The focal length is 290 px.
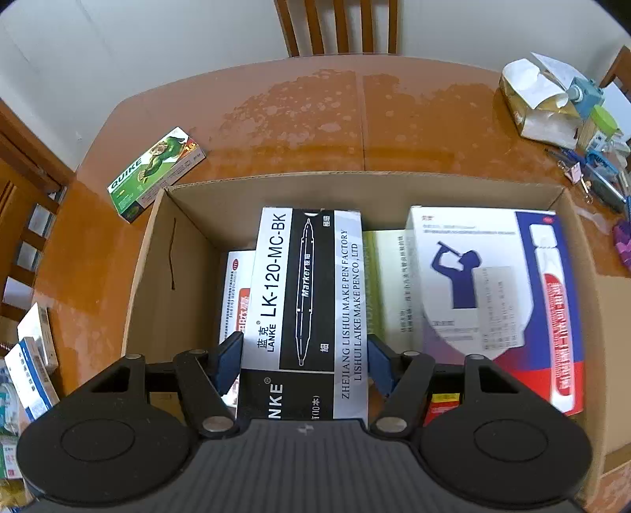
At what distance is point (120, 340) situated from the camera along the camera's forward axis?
0.862ft

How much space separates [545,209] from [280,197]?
0.19 m

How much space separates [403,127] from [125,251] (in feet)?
1.19

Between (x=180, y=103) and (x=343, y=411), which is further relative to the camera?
(x=180, y=103)

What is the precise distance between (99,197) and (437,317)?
44.5 centimetres

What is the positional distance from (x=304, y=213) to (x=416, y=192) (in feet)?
0.23

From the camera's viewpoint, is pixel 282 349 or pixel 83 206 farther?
pixel 83 206

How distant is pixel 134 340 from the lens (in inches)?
5.81

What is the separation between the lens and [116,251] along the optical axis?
0.30 meters

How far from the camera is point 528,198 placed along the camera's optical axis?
0.15 m

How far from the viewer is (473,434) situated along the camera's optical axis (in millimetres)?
49

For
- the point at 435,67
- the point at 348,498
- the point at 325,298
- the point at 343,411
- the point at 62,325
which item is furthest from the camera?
the point at 435,67

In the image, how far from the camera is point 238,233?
0.23m

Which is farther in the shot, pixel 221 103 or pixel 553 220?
pixel 221 103

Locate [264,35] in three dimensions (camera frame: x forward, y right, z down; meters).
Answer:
(0.754, -0.137, -0.797)

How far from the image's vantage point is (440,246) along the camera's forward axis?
158mm

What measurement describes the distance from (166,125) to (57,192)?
2048mm

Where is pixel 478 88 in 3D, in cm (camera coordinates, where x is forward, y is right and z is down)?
(32.1, 26.3, -27.3)

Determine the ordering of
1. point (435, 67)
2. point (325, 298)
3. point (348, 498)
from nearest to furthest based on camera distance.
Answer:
1. point (348, 498)
2. point (325, 298)
3. point (435, 67)

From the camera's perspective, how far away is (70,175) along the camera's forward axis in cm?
148.1

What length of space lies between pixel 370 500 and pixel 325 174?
0.508 ft

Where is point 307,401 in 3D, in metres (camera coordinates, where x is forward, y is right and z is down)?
(0.119, 0.001, 0.057)

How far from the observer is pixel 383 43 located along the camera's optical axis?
740 mm
